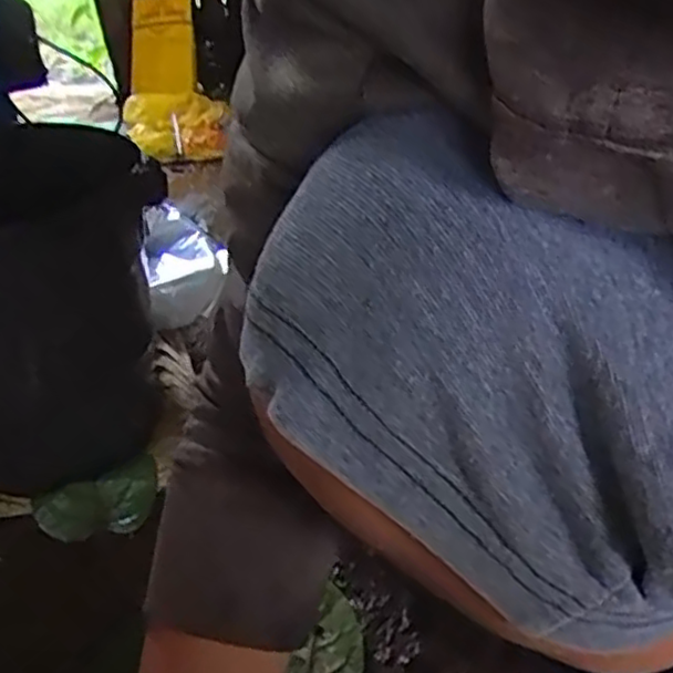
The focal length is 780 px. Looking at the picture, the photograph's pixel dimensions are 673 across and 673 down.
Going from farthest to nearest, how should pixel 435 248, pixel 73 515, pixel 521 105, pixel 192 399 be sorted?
pixel 192 399 → pixel 73 515 → pixel 435 248 → pixel 521 105

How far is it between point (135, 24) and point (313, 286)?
1.538 m

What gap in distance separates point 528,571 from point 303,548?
19.1 cm

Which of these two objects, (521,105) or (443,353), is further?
(443,353)

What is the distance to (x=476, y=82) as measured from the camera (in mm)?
172

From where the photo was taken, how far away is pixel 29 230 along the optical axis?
0.691 meters

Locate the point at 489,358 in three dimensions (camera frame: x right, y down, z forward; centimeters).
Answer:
(3.5, 0.5, 17.9)

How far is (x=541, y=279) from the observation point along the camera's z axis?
17.6 cm

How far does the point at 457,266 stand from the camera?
0.577ft

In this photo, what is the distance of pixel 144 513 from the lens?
67.6 cm

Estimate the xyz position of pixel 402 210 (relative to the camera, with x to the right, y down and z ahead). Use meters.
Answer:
(0.015, -0.029, 0.183)

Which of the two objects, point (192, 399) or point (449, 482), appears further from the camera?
point (192, 399)

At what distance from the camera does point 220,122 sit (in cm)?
146.0

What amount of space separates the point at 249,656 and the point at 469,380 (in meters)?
0.240

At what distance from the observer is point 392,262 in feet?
0.594

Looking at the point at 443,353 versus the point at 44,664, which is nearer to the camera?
the point at 443,353

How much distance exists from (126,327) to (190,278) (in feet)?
0.296

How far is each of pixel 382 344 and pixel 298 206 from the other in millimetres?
47

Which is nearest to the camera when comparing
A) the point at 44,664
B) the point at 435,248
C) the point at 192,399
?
the point at 435,248

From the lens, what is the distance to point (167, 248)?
92.2 cm

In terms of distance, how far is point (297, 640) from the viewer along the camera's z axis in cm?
38.6

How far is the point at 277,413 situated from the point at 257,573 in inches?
7.59

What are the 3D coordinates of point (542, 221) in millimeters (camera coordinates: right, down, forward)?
(47, -26, 178)
